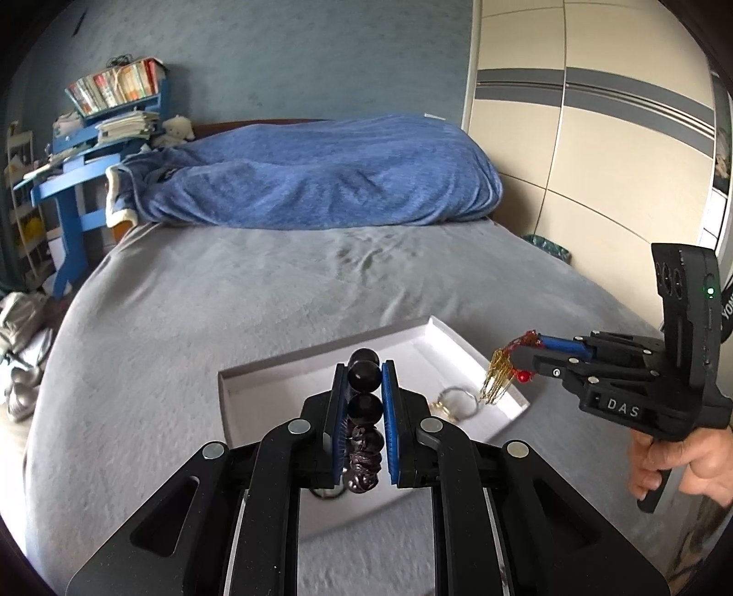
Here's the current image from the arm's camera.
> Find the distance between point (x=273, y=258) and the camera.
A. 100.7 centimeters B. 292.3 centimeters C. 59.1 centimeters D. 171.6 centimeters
C
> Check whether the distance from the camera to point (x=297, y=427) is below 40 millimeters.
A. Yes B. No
B
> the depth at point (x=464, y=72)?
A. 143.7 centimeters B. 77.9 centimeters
A
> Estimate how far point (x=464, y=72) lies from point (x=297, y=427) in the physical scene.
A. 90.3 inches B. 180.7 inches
A
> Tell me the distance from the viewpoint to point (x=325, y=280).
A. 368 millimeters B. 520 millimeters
B
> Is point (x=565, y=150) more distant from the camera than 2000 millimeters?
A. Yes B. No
B
